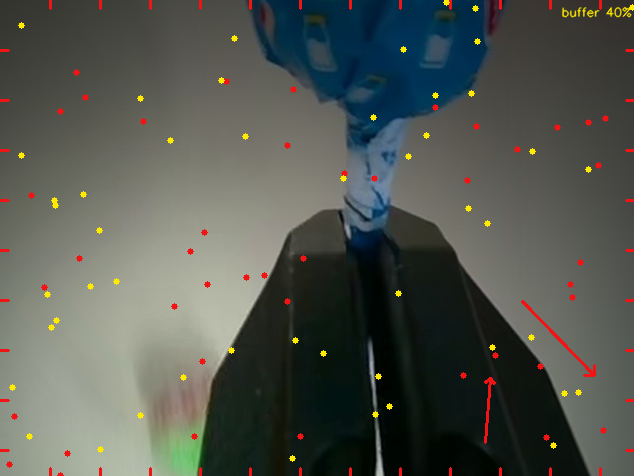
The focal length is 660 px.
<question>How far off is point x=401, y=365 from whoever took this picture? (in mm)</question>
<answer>roughly 67 mm</answer>
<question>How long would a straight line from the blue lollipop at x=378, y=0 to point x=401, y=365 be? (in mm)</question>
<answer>roughly 37 mm</answer>
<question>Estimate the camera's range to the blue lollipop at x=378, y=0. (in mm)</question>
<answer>roughly 65 mm</answer>
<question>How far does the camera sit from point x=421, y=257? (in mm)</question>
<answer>roughly 77 mm</answer>
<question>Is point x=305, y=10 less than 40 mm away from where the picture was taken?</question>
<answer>no</answer>
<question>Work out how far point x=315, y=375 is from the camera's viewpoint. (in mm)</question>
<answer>roughly 65 mm</answer>
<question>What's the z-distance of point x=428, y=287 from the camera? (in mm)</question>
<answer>roughly 73 mm</answer>
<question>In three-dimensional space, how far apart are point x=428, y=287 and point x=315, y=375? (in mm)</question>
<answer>roughly 17 mm</answer>
